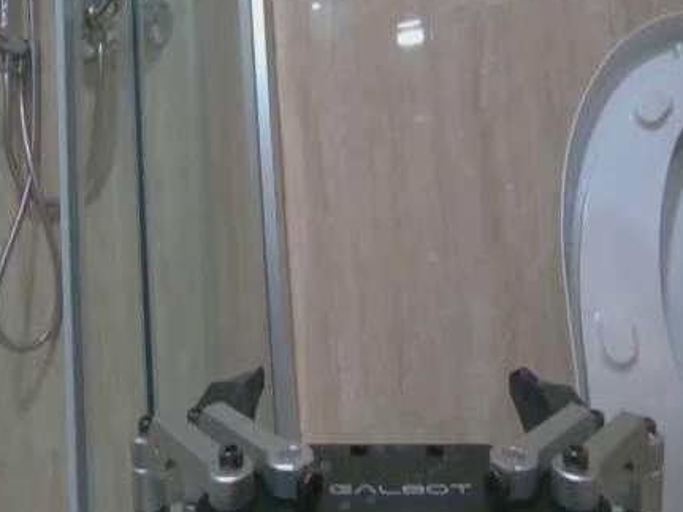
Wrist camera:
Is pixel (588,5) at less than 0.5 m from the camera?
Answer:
no
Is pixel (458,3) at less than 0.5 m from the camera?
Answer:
no
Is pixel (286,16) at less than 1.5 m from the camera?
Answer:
yes
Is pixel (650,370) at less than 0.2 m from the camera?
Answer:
no
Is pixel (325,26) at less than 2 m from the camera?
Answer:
yes
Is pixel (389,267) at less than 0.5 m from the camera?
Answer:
no
